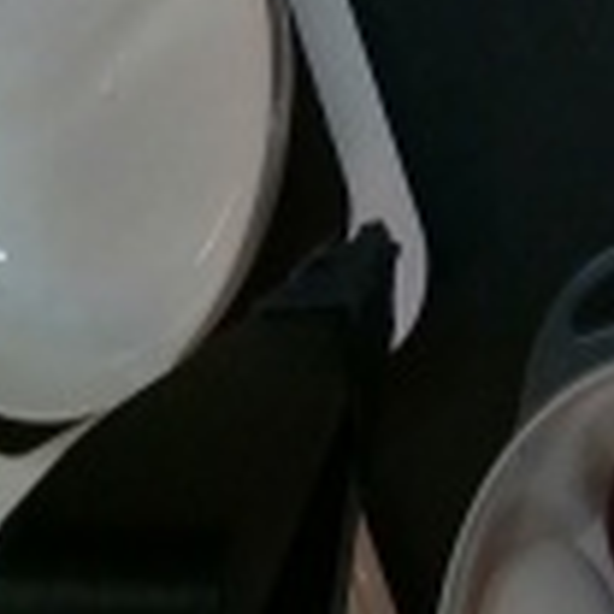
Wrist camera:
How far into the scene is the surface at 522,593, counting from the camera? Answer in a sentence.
Looking through the camera, the surface at 522,593 is about 0.226 metres away.
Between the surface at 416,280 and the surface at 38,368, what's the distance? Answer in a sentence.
The distance of the surface at 416,280 from the surface at 38,368 is about 0.095 metres.
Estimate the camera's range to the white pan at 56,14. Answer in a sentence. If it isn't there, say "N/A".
Looking through the camera, the white pan at 56,14 is about 0.259 metres away.
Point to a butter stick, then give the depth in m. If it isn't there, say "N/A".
N/A
